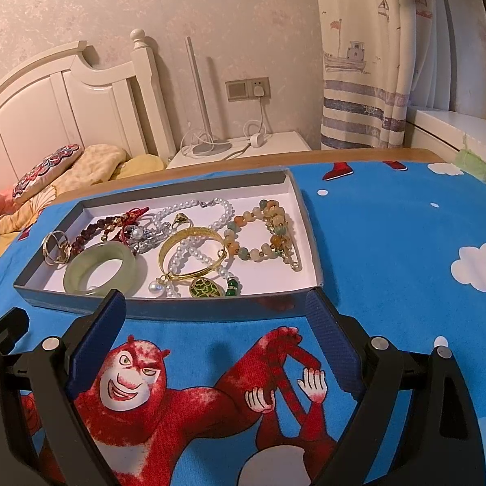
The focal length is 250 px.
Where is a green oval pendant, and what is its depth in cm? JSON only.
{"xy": [202, 287], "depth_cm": 19.0}
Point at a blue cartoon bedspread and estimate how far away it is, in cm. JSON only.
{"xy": [398, 277], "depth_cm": 16.2}
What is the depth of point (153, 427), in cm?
11.2
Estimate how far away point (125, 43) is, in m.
0.805
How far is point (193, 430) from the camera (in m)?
0.110
